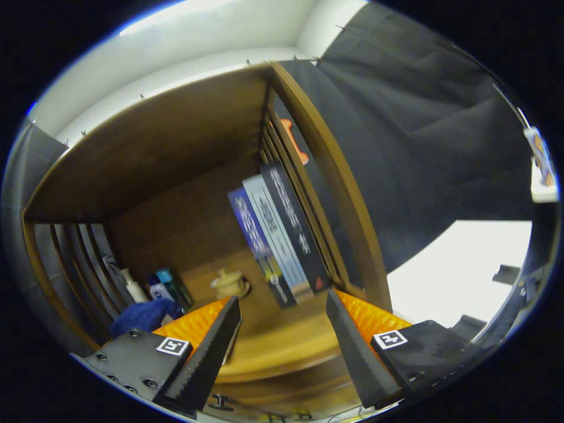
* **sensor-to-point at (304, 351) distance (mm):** 158
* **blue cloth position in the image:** (145, 314)
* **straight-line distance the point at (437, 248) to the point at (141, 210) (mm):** 911
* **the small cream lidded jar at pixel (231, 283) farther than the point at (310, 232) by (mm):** 62
